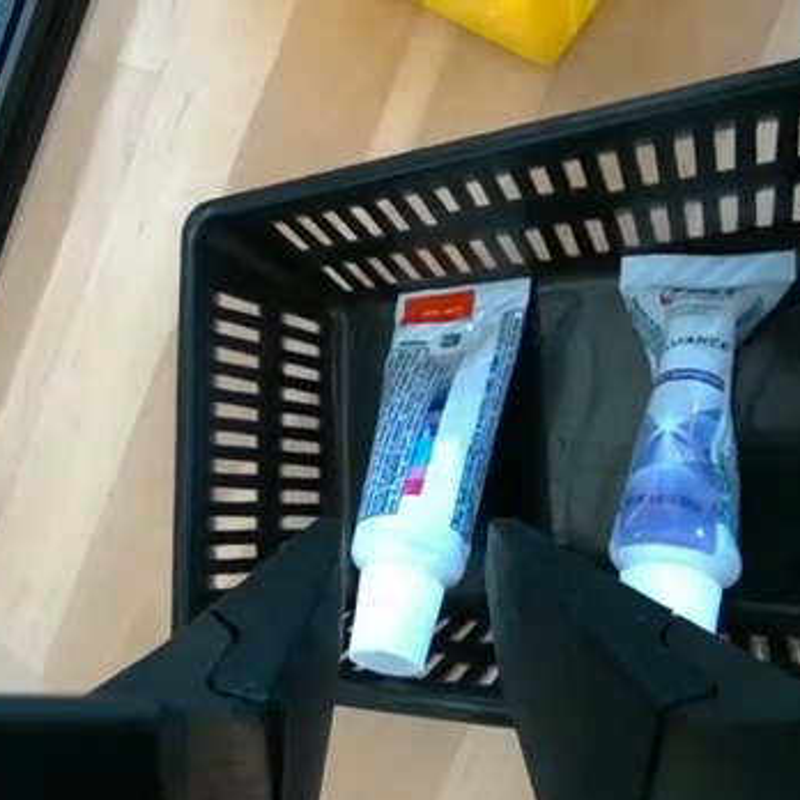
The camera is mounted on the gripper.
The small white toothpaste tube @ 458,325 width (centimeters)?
2.5 centimeters
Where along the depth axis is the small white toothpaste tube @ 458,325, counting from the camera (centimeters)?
19.1 centimeters
